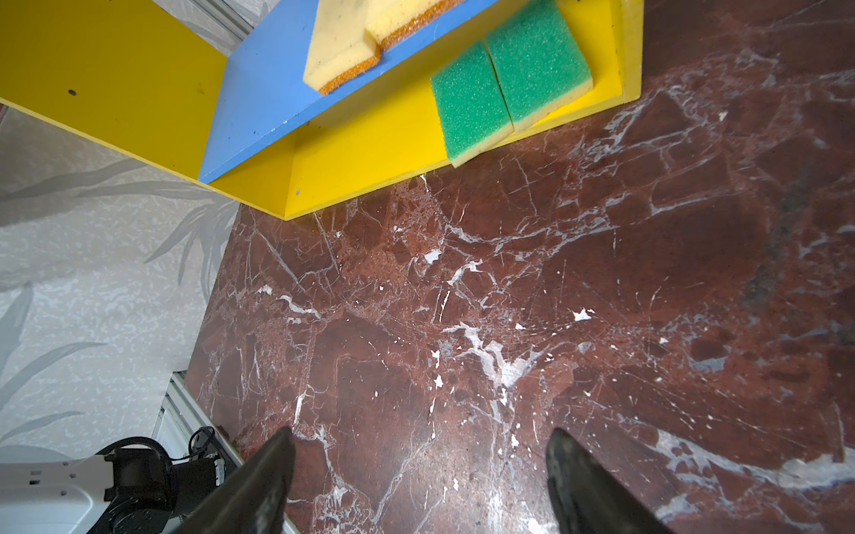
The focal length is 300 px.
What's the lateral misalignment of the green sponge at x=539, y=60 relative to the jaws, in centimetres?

11.7 centimetres to the right

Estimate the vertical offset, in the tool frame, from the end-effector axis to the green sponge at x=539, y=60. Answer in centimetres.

12.4 centimetres up

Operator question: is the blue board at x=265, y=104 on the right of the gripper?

no

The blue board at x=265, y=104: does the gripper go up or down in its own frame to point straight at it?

up

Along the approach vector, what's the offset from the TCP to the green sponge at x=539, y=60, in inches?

about 10.4 inches

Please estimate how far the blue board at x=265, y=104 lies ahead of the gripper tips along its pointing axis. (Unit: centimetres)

about 32.2 centimetres

